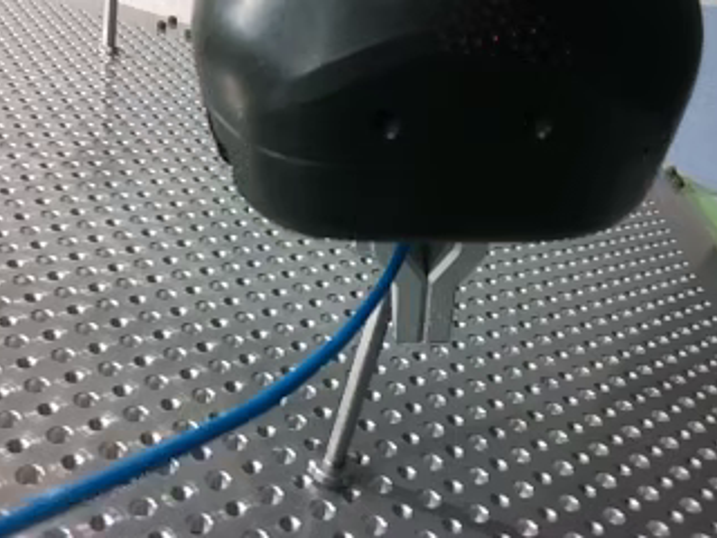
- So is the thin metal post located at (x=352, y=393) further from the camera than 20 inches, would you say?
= No.
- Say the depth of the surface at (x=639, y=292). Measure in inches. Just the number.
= 18.5
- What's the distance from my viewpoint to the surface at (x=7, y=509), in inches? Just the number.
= 8.7
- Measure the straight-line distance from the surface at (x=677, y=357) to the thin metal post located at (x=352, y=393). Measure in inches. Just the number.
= 10.0
